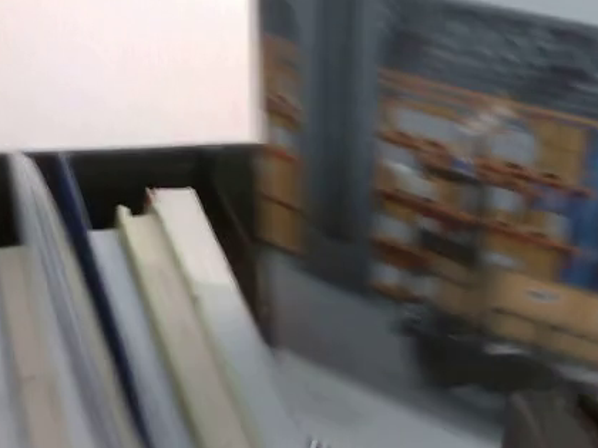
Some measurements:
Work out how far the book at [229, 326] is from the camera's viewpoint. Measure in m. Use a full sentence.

From where the picture was taken, the book at [229, 326] is about 0.385 m away.

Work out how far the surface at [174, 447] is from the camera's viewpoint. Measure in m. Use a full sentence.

From where the picture was taken, the surface at [174, 447] is about 0.331 m away.

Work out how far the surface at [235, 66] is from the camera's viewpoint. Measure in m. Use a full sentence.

From where the picture was taken, the surface at [235, 66] is about 0.480 m away.

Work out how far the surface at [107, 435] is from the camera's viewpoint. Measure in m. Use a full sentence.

From where the picture was taken, the surface at [107, 435] is about 0.354 m away.

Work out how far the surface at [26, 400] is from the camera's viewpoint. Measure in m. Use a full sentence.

From where the picture was taken, the surface at [26, 400] is about 0.364 m away.

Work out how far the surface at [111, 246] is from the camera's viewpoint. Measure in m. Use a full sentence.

From where the picture was taken, the surface at [111, 246] is about 0.414 m away.

